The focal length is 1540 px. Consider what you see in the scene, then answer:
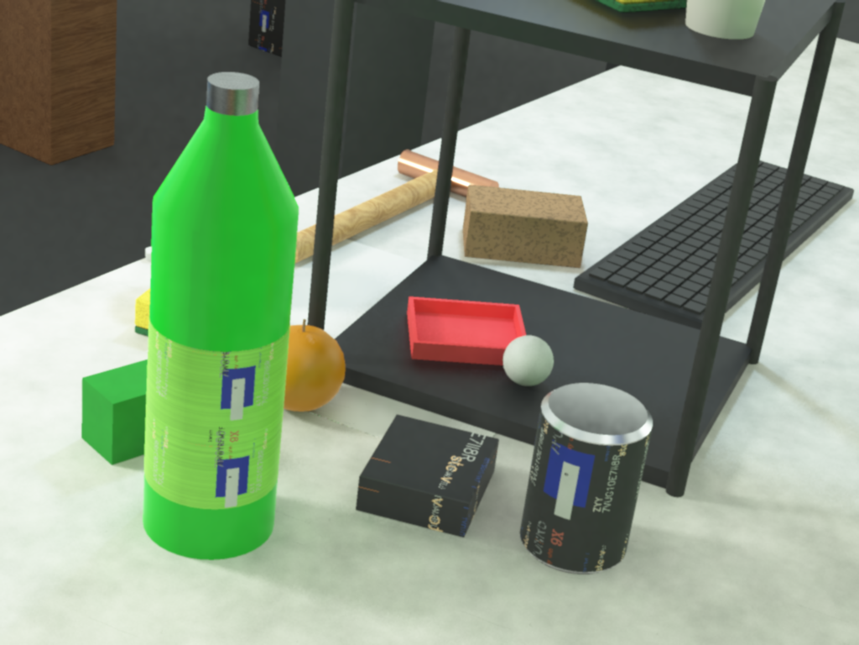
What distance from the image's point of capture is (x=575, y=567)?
1.02 m

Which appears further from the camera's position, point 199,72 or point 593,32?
point 199,72

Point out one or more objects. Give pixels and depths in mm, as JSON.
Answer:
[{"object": "bottle", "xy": [218, 333], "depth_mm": 922}, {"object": "keyboard", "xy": [689, 243], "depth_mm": 1505}]

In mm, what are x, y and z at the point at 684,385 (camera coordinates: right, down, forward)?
(207, 51, 1249)

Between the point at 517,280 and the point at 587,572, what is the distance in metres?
0.42

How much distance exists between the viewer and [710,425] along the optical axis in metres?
1.22

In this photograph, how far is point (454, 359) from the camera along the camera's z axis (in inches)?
48.83

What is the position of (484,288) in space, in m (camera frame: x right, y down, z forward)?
(0.049, -0.030, 1.367)

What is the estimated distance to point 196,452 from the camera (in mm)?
961

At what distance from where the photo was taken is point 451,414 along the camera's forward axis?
3.901ft

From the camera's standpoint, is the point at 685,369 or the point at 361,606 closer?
the point at 361,606

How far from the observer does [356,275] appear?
1.40m

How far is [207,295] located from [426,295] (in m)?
0.45

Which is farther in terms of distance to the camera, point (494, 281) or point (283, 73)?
point (283, 73)

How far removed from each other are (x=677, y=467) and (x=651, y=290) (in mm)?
314

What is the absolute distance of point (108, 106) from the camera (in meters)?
3.33

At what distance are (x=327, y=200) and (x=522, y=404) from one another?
0.22 metres

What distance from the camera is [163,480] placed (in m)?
0.98
